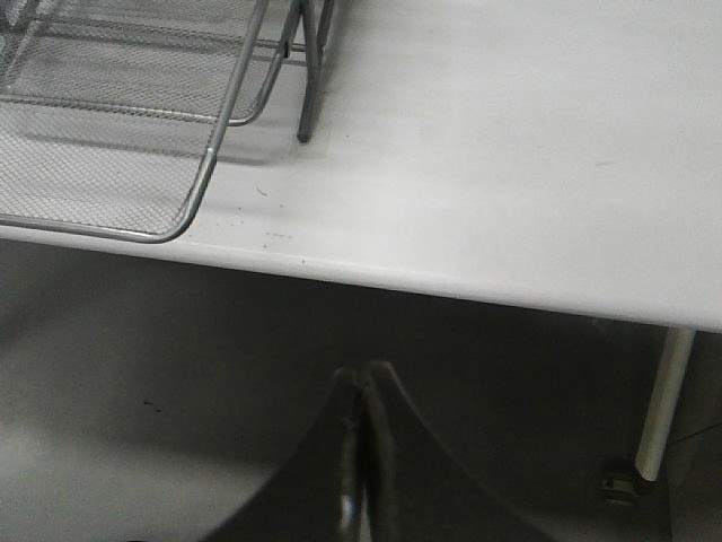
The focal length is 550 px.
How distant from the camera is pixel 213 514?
1013 millimetres

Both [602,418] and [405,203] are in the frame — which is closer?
[405,203]

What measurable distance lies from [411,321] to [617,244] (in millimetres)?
673

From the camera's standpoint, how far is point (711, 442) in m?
0.788

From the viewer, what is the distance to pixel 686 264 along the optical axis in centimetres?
40.3

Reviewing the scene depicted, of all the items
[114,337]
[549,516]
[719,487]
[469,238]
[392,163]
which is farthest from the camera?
[114,337]

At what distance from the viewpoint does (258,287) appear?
1.085 meters

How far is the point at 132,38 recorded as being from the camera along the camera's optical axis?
51.3 cm

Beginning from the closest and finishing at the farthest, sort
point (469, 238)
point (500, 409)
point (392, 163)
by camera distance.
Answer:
point (469, 238) < point (392, 163) < point (500, 409)

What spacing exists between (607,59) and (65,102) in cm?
45.6

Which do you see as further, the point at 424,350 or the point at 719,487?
the point at 424,350

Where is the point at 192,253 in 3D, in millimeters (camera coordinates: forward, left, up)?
(420, 125, 3)

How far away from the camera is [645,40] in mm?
512

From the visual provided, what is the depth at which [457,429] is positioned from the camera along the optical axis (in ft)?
3.438

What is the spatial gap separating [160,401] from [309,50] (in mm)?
876

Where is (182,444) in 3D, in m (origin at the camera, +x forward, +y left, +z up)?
(1.075, 0.337, -0.358)

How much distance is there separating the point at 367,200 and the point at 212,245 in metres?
0.123

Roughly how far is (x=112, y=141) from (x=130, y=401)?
797 mm

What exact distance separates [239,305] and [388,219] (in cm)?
79.1

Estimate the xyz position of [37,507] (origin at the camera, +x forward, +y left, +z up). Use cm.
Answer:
(103.2, 59.0, -46.0)

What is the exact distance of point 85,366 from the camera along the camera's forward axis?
3.789 feet

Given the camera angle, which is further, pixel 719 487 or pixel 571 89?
pixel 719 487

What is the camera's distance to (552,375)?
1.077 meters
